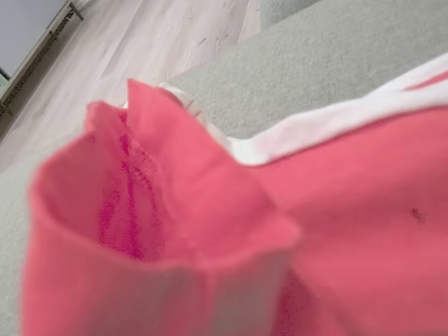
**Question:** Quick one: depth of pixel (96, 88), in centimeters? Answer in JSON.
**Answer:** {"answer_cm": 168.1}

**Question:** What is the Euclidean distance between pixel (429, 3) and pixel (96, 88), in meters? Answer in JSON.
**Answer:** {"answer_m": 1.603}

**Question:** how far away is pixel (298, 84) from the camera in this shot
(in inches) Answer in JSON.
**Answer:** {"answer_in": 9.3}

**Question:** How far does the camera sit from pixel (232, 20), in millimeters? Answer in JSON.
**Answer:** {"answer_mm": 1360}

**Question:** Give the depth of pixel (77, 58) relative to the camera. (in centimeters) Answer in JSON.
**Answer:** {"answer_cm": 223.4}

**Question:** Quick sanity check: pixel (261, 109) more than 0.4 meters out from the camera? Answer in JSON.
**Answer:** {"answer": false}

